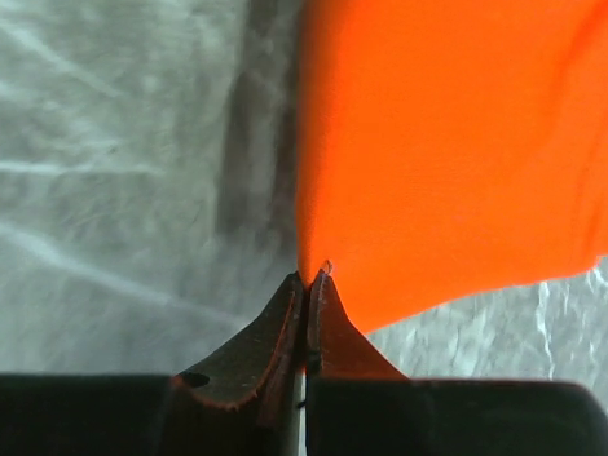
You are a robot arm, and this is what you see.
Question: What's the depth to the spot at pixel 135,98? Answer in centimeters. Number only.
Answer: 14.7

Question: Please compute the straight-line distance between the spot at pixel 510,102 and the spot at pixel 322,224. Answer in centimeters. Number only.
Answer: 8.9

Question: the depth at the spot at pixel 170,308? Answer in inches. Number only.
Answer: 6.9

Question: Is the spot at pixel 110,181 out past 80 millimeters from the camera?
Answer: yes

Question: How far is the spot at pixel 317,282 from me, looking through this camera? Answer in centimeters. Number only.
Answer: 13.6

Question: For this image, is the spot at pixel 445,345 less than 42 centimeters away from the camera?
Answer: yes

